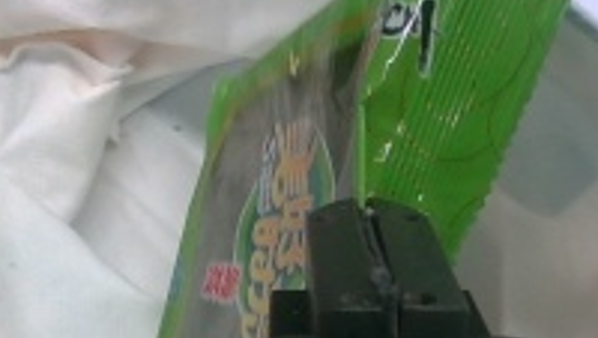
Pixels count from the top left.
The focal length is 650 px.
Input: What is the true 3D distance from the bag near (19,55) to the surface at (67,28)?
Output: Straight line: 1.6 inches.
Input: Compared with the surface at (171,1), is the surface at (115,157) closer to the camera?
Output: No.
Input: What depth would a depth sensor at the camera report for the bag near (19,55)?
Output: Maybe 11.0 inches.
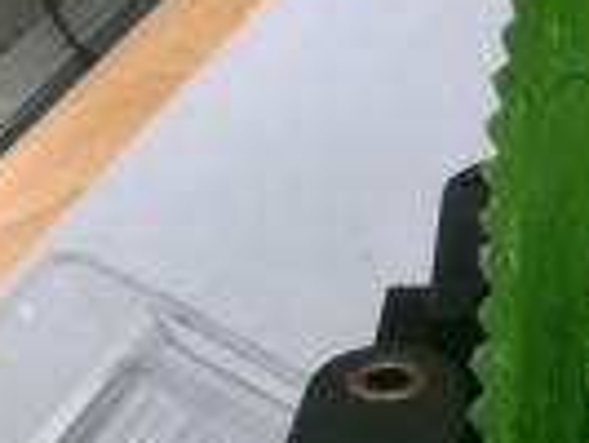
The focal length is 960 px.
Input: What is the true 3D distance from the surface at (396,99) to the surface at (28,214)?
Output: Straight line: 7.0 inches.
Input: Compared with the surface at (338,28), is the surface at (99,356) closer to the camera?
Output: Yes.
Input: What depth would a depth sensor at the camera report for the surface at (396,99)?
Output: Maybe 18.7 inches.
